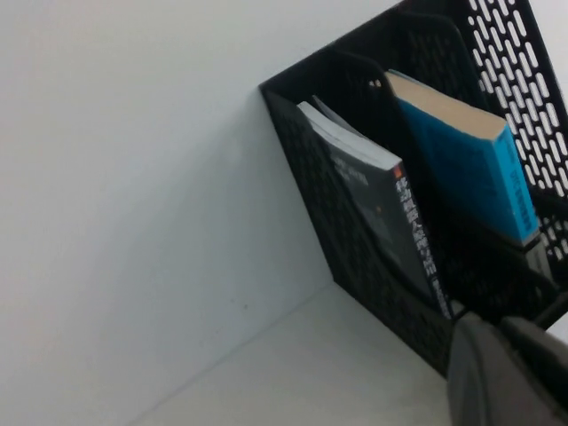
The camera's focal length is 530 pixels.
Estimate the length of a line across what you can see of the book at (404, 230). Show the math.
True span: about 18.5 cm
Opposite edges: (347, 129), (452, 314)
Span in pixels = sqrt((452 - 347)^2 + (314 - 129)^2) = 213 px
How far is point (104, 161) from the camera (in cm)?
49.9
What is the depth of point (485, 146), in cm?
41.3
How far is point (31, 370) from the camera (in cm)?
52.8
